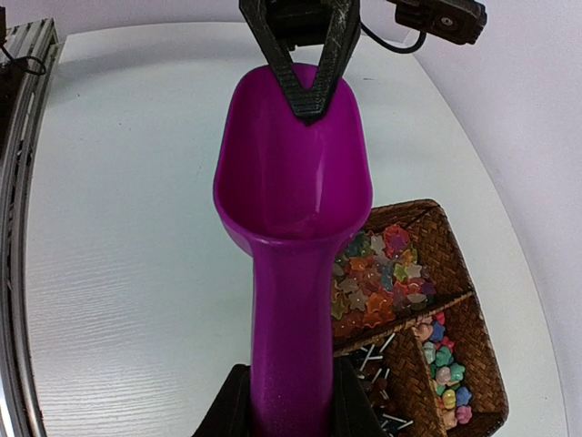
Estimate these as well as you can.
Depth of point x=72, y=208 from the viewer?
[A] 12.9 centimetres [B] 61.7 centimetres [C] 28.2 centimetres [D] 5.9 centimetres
[C] 28.2 centimetres
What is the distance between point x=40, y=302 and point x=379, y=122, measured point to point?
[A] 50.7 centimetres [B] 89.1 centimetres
[A] 50.7 centimetres
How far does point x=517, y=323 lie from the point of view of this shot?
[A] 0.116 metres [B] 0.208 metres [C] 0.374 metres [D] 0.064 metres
[C] 0.374 metres
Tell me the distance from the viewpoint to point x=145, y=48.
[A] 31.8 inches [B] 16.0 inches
[B] 16.0 inches
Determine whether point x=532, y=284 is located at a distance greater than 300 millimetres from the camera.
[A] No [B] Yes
[B] Yes
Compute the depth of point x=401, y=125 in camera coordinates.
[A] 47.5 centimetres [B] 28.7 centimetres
[A] 47.5 centimetres
